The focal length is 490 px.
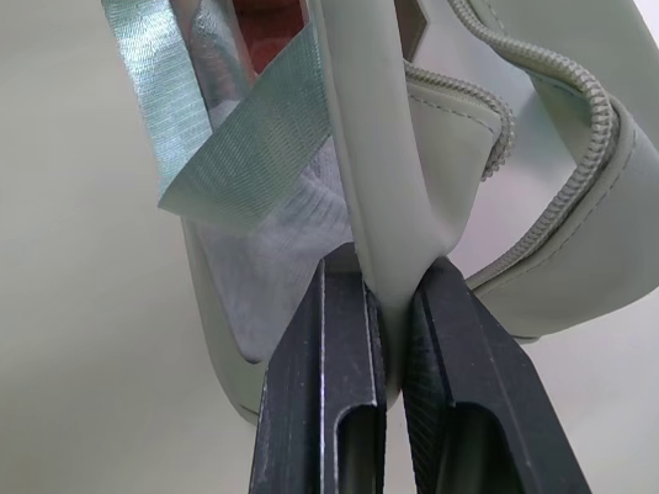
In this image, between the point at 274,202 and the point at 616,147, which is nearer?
the point at 616,147

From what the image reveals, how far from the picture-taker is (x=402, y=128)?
0.072m

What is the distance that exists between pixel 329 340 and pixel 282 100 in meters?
0.052

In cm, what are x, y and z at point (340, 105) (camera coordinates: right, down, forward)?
(0.2, -2.1, 7.2)

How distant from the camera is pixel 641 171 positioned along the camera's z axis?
8.2 centimetres

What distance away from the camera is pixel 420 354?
6.7 cm

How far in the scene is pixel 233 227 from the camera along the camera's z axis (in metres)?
0.123

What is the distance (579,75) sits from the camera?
0.278 ft

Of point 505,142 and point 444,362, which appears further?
point 505,142

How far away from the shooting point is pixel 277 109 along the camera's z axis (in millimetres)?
96

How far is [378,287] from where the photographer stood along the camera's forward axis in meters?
0.072

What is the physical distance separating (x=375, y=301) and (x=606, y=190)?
0.045m

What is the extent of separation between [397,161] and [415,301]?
0.067ft

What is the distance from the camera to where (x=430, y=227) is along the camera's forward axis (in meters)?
0.074

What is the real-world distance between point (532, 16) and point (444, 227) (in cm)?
4.9

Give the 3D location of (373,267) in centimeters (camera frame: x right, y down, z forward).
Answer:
(0.7, 0.3, 7.2)

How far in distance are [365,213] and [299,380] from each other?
25mm

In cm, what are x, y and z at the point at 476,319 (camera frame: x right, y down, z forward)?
(2.0, 1.0, 6.7)

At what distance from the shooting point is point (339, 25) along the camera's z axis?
7.1 cm

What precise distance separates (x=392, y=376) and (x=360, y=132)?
3.8 cm
